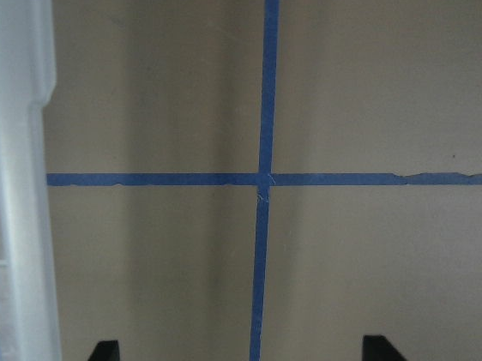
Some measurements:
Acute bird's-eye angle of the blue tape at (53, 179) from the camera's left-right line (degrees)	2
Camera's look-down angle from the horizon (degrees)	73
